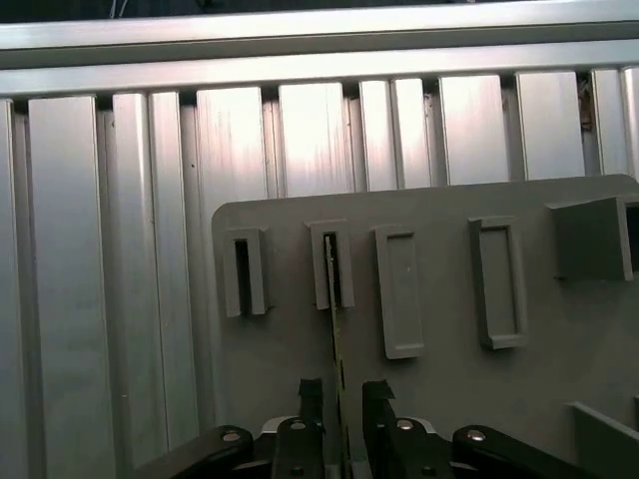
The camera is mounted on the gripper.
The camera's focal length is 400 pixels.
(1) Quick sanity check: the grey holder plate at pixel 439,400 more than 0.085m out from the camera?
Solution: yes
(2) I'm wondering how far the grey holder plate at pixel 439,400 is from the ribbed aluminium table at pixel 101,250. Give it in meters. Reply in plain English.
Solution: The actual distance between the ribbed aluminium table at pixel 101,250 and the grey holder plate at pixel 439,400 is close to 0.173m.
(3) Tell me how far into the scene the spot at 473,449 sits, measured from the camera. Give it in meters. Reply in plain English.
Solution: Seen from the camera, the spot at 473,449 lies at a depth of 0.100m.
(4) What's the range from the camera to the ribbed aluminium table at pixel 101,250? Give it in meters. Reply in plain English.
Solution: The ribbed aluminium table at pixel 101,250 appears at a camera distance of 0.187m.
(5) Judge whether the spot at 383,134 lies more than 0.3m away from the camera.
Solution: no
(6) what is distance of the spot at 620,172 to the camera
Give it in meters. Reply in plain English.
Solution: The z-distance from the camera to the spot at 620,172 is 0.197m.
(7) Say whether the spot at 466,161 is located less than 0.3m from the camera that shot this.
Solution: yes
